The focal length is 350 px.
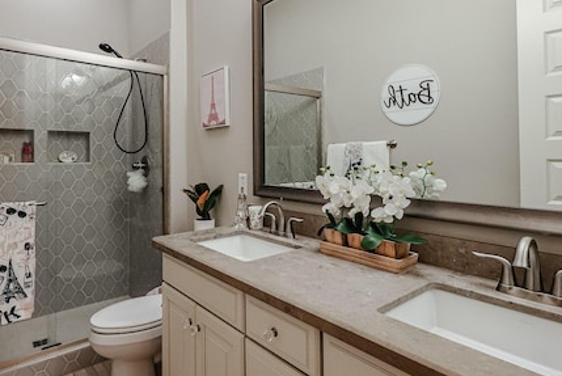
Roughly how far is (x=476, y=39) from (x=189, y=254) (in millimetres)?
1167

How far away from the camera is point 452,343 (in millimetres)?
730

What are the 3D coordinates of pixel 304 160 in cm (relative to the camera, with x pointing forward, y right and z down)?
(160, 10, -13)

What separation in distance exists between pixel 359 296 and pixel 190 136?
5.69ft

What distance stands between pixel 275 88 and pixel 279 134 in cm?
23

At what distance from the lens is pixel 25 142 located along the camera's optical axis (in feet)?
6.81

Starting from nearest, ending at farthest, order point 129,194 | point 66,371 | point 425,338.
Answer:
point 425,338 < point 66,371 < point 129,194

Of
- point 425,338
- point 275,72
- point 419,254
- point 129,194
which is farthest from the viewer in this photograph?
point 129,194

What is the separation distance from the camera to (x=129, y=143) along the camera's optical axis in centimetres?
243

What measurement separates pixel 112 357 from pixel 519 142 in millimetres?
1866

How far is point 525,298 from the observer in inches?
37.4

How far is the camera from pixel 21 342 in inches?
78.4

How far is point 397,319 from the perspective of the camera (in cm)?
90

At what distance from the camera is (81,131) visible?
7.44ft

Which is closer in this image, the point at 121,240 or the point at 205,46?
the point at 205,46

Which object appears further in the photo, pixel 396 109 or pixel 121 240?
pixel 121 240

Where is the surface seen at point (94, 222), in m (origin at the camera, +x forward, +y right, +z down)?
(2.42, -1.33, 0.24)

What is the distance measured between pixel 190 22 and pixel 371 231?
1.86 m

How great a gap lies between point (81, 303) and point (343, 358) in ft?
7.39

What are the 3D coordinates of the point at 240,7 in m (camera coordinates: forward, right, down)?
(1.85, -0.23, -0.99)

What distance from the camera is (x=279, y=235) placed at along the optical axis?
1628 mm

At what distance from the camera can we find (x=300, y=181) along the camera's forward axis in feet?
5.33

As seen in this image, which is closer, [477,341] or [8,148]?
[477,341]
